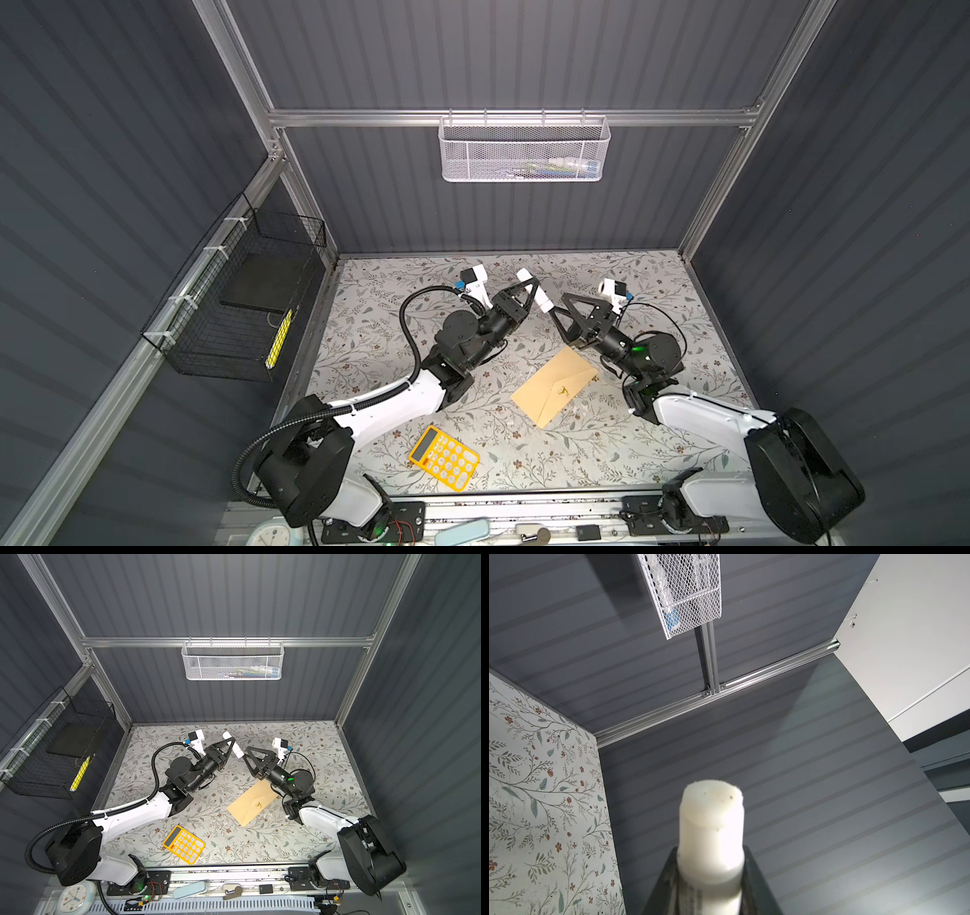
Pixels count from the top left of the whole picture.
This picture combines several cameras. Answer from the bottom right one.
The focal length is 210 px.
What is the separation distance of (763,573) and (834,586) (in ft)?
0.797

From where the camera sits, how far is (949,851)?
2.002ft

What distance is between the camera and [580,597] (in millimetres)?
372

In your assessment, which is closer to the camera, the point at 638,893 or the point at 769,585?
the point at 769,585

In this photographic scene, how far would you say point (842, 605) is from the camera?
0.692 m

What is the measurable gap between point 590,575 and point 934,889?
3.299 ft

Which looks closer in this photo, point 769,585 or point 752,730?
point 769,585

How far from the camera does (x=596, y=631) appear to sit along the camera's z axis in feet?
1.425

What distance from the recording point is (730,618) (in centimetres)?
54.9

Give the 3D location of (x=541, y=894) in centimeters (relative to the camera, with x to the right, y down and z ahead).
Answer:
(-32.0, 25.5, 32.8)

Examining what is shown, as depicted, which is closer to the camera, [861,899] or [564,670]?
[564,670]

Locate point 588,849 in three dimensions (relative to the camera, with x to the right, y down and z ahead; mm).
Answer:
(-338, 257, 474)

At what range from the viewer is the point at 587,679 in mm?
521

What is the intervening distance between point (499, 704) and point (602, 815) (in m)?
0.351

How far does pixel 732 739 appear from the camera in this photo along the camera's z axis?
734 mm

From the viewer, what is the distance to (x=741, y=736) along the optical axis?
2.419 feet

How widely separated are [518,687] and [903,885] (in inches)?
40.85
